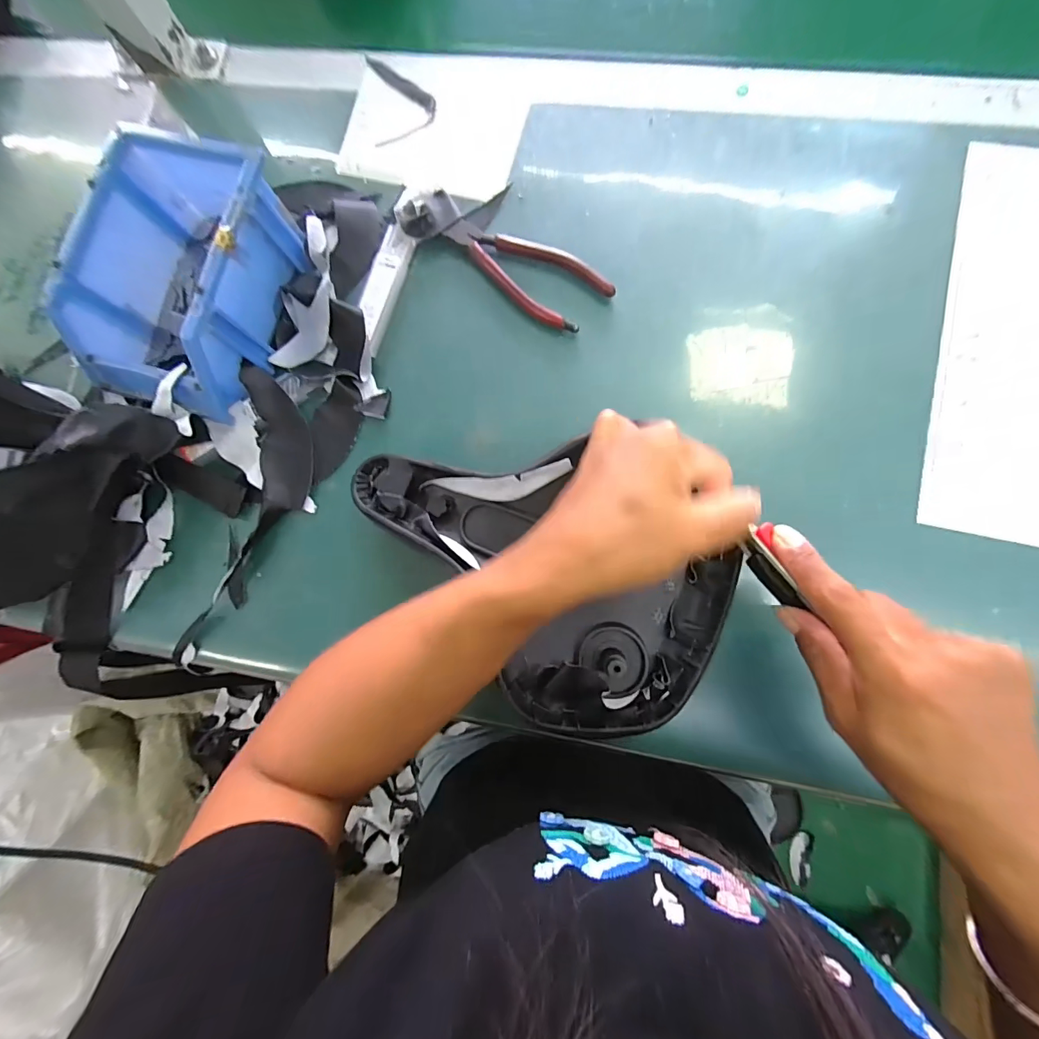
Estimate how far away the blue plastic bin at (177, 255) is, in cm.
32.8
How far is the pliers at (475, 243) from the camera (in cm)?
34.2
